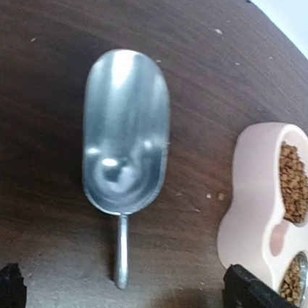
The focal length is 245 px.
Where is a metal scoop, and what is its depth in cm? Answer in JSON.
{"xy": [125, 133], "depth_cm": 15.7}
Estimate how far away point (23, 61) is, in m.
0.19
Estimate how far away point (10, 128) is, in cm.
17.7
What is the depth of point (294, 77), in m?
0.40
